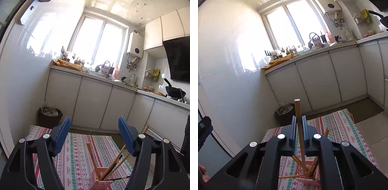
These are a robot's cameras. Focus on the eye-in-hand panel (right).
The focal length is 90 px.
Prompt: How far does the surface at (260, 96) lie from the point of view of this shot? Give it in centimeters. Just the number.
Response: 90.9

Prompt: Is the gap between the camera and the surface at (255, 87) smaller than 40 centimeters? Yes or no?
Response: No.

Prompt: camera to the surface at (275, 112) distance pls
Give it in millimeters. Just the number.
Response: 1085

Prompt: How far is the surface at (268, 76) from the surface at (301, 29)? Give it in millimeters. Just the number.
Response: 1179

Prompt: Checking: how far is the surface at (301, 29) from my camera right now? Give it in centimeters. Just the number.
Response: 140.7

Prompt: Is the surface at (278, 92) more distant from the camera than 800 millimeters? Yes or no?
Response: Yes.

